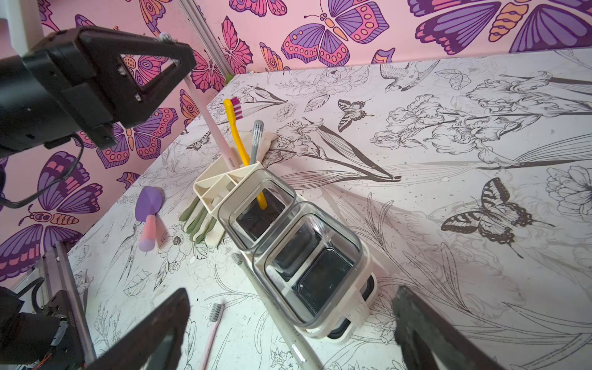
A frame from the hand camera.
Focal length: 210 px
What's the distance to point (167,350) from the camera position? About 8.2 centimetres
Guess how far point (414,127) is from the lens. About 33.9 centimetres
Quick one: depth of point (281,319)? About 25.1 centimetres
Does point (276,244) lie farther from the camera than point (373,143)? Nope
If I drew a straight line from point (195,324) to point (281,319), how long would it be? About 13.1 centimetres
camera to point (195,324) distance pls About 29.0 centimetres
